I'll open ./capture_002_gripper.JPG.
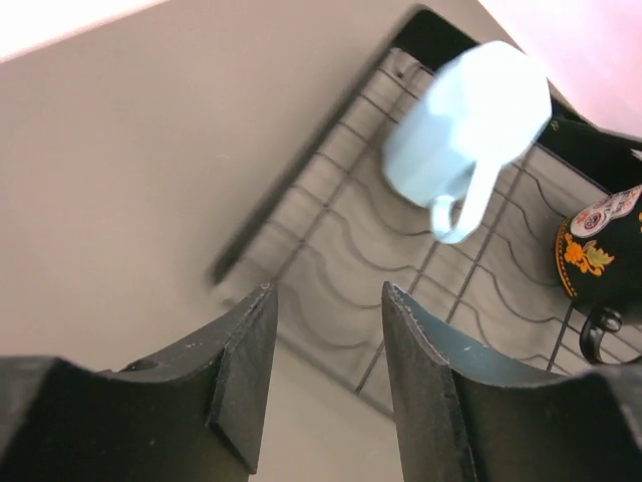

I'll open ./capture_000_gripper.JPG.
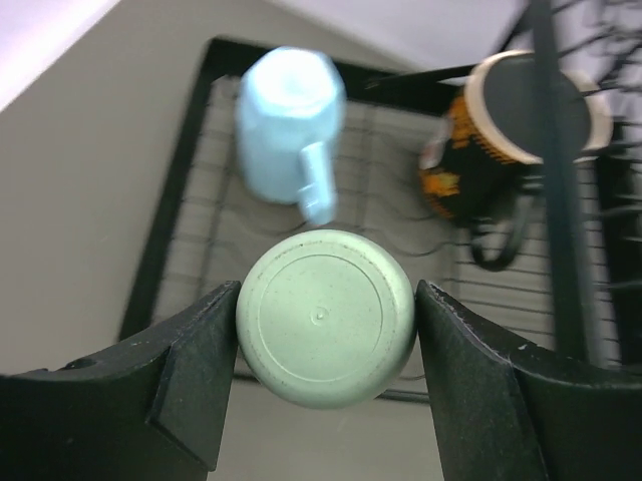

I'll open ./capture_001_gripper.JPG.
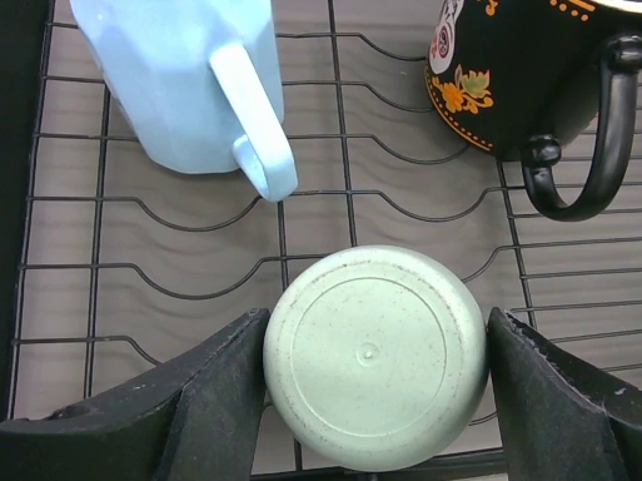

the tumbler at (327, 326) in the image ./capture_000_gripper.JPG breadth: 55 mm
